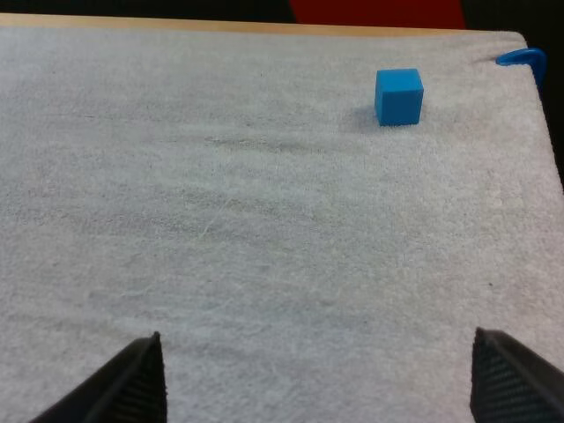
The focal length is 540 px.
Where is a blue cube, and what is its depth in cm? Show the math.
Location: (398, 100)
Endpoints: (399, 69), (399, 124)
Size in the image = 124 − 69 = 55 px
Physical size ≈ 5.3 cm
Depth = focal length × physical size ÷ size in the image = 540 × 5.3 ÷ 55 = 52.0 cm
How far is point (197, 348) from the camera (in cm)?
36.7
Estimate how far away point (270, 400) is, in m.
0.340
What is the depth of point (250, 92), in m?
0.590
